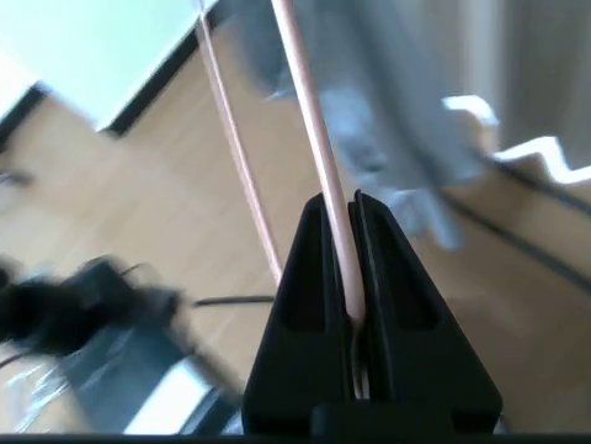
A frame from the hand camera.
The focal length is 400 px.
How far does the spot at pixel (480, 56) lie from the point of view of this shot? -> around 852 millimeters
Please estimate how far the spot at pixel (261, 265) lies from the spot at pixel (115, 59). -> around 1187 millimeters
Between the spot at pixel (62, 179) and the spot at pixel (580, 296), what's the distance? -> around 2273 millimeters
